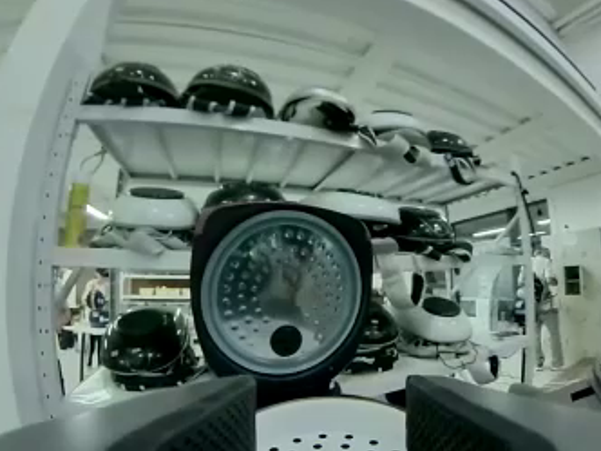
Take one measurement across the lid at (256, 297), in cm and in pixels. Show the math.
True size ~ 26.0 cm
Edges: (190, 297), (370, 297)
Apparent size = 370 - 190 = 180 px
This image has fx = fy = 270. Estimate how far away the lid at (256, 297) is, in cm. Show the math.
Distance from the camera = focal length * true size / apparent size = 270 * 26.0 / 180 = 39.0 cm
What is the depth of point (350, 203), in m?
0.86
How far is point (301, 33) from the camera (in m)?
1.51
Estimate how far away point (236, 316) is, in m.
0.35
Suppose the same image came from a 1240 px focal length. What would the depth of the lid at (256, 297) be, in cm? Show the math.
Distance from the camera = focal length * true size / apparent size = 1240 * 26.0 / 180 = 179.1 cm
